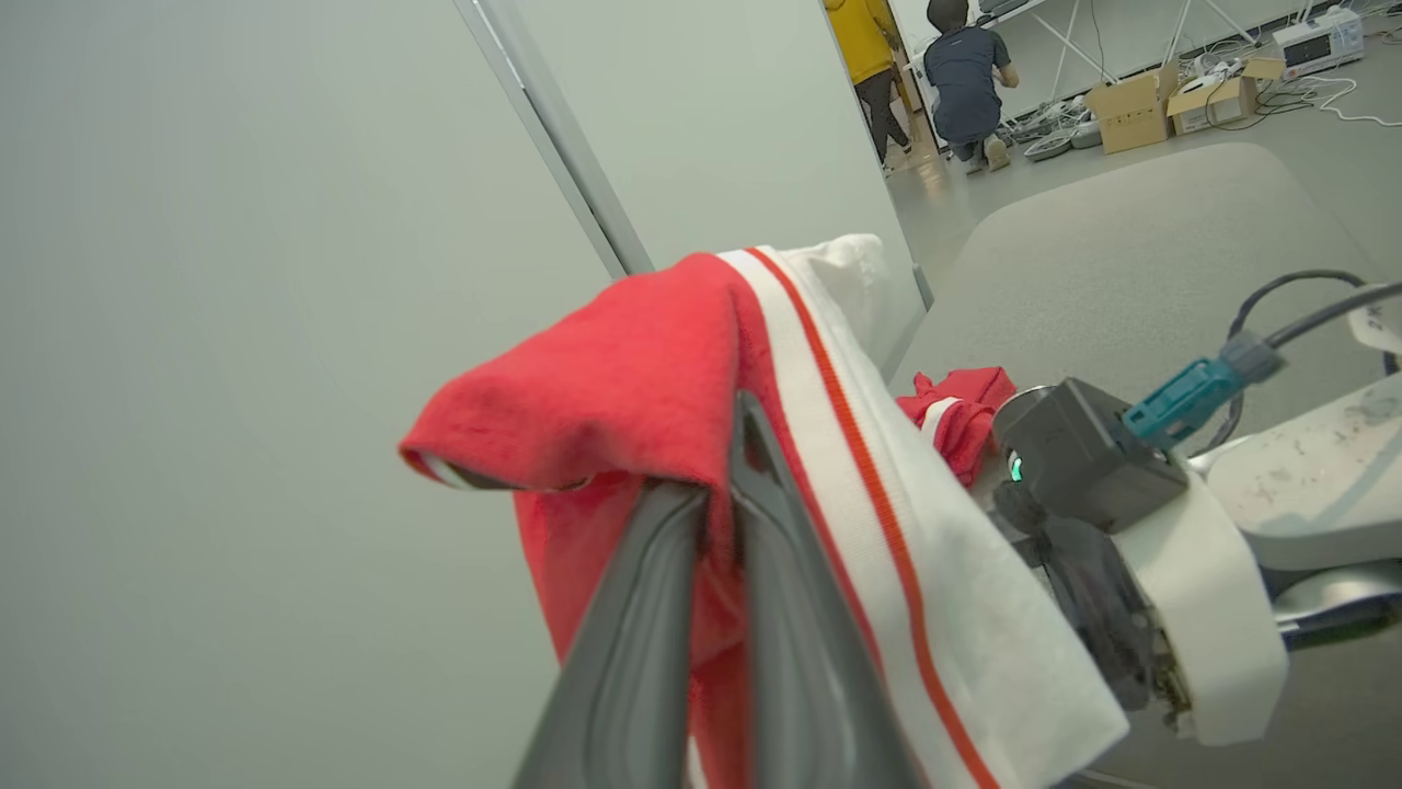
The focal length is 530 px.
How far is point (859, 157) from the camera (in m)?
1.367
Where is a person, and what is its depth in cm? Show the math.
Position in the image: (963, 66)
Edges: (935, 90), (1017, 74)
Span in pixels = √((1017 - 935)² + (90 - 74)²) = 84 px
Actual span ≈ 48.5 cm
Distance = focal length · actual span / span in pixels = 530 · 48.5 / 84 = 306.0 cm
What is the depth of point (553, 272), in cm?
66.1
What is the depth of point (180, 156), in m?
0.397
